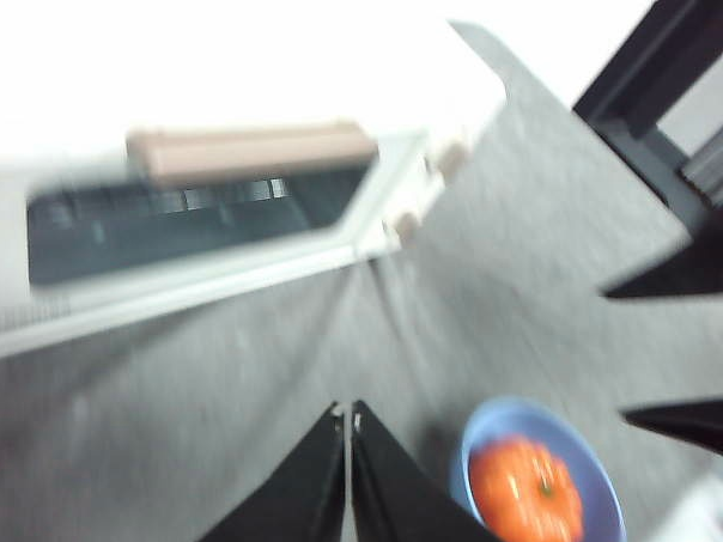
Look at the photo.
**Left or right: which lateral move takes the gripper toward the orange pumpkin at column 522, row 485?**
Right

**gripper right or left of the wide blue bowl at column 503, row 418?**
Left

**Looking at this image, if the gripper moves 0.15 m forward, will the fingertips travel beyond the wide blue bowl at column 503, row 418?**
No

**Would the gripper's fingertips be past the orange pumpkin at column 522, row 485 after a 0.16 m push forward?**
No

